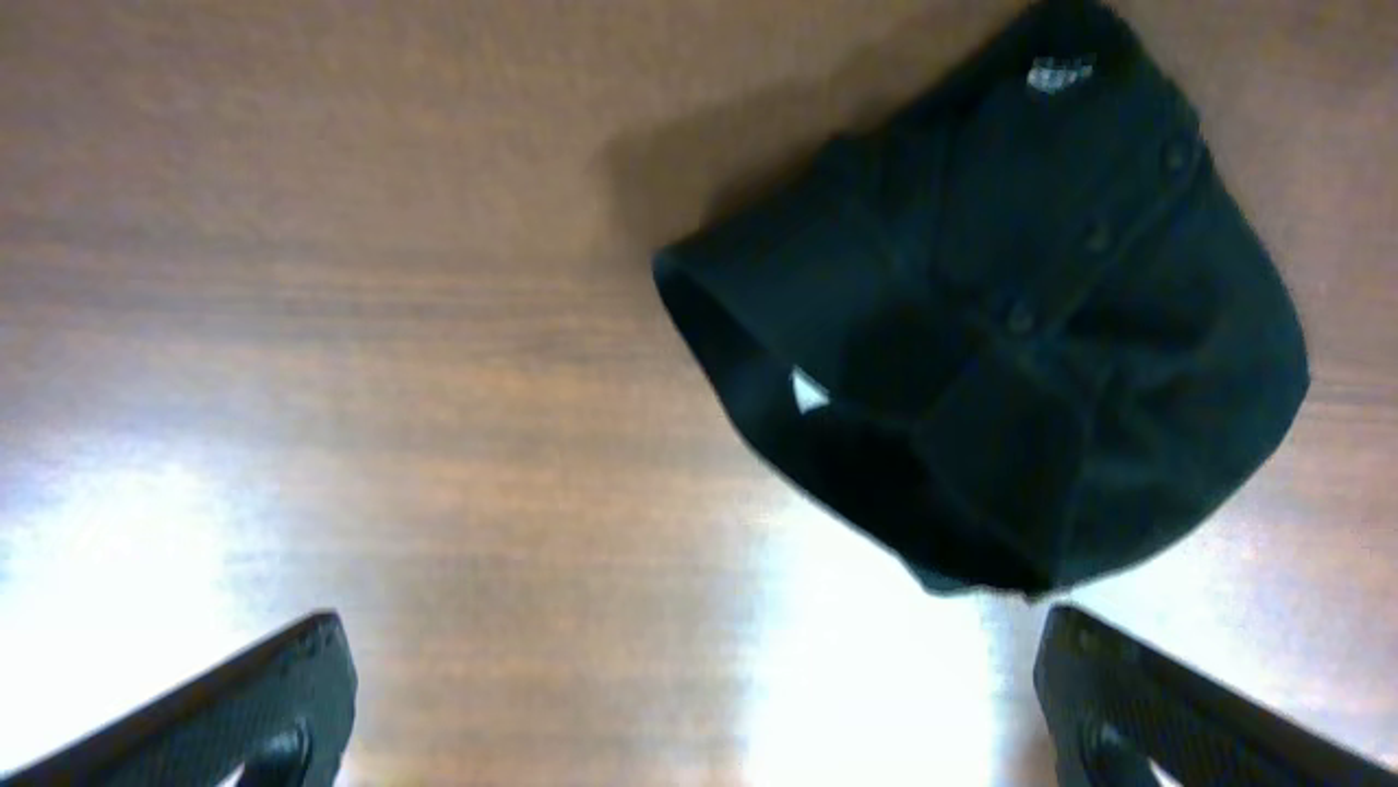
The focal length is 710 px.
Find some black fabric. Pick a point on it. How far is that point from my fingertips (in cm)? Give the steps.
Where the fingertips would meet: pixel (693, 646), depth: about 9.5 cm
Black fabric: pixel (1001, 272), depth: about 26.5 cm
Ahead = object depth - fingertip depth = 26.5 - 9.5 = 17.0 cm
Right of the fingertips: about 11.4 cm
Down from the fingertips: about -8.0 cm
Total distance = sqrt(ahead^2 + right^2 + down^2) = sqrt(17.0^2 + 11.4^2 + (-8.0)^2) = 22.0 cm
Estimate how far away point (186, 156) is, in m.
0.273
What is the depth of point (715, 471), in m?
0.340
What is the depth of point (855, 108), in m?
0.295
